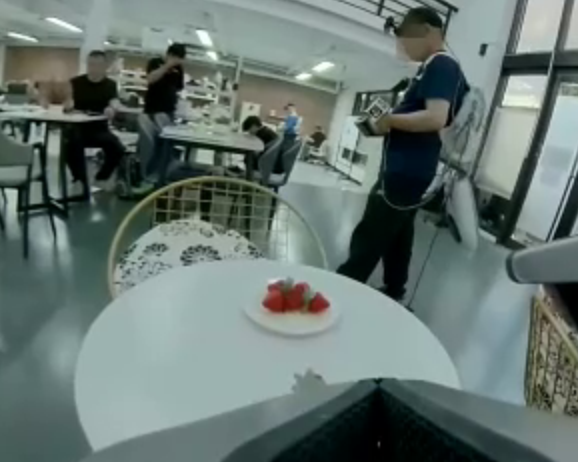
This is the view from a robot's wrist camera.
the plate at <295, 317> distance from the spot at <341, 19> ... 16.0 ft.
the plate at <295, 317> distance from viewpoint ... 1.5 ft.
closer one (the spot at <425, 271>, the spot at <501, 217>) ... The spot at <425, 271>.
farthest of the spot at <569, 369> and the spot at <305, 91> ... The spot at <305, 91>.
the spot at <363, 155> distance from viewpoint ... 20.5 ft.
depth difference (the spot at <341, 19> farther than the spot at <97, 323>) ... 11.8 ft.
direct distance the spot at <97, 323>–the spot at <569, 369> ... 2.3 ft.
